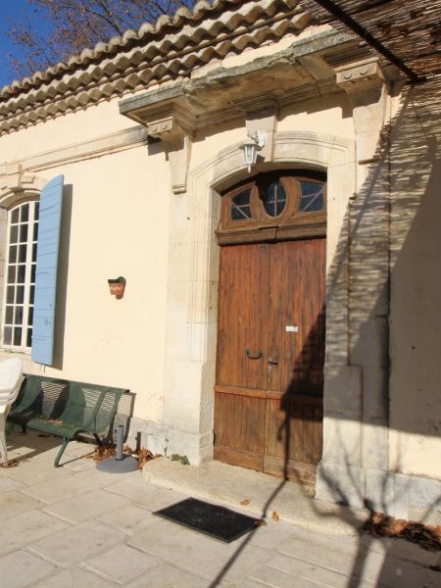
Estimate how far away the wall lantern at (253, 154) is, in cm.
411.3
